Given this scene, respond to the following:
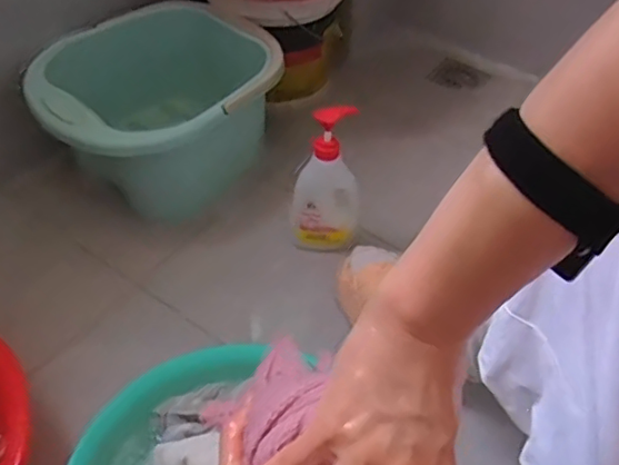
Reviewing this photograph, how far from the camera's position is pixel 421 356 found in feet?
1.082

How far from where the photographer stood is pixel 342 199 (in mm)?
938

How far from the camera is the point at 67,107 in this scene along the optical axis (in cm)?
90.7

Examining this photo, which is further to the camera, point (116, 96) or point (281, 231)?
point (116, 96)

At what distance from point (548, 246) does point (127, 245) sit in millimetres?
837

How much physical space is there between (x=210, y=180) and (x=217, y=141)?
0.220 feet

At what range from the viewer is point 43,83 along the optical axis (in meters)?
0.920

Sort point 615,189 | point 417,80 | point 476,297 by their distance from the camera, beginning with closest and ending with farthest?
point 615,189 → point 476,297 → point 417,80

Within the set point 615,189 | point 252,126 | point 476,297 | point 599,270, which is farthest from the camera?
point 252,126

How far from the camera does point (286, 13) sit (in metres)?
1.081

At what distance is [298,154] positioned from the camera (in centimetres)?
114.2

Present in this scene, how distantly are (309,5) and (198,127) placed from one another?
0.313 metres

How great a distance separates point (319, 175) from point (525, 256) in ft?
2.102

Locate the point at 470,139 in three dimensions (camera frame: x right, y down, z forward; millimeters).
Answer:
(305, -176, 1203)

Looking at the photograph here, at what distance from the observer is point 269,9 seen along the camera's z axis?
107.4 centimetres

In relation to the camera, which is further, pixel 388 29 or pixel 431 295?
pixel 388 29

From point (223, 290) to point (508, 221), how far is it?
27.86 inches

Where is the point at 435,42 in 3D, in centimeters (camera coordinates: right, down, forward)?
(26.7, -40.2, 135.2)

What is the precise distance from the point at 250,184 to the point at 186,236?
0.160 meters

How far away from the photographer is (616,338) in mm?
408

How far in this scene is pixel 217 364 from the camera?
746 mm

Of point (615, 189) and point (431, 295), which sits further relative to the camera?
point (431, 295)

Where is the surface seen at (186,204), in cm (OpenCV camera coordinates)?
(-20.1, -4.6, 105.2)
